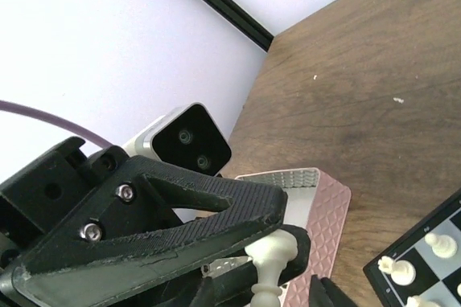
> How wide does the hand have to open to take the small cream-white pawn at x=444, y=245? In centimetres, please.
Around 1.5 centimetres, I'd say.
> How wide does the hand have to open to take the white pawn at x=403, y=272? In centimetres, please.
Around 1.6 centimetres, I'd say.
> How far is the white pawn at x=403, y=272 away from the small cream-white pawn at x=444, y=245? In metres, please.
Roughly 0.034 metres.
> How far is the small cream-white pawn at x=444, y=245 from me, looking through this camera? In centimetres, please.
The camera is 21.2 centimetres from the small cream-white pawn at x=444, y=245.
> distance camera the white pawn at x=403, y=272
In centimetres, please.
Around 22.6 centimetres.
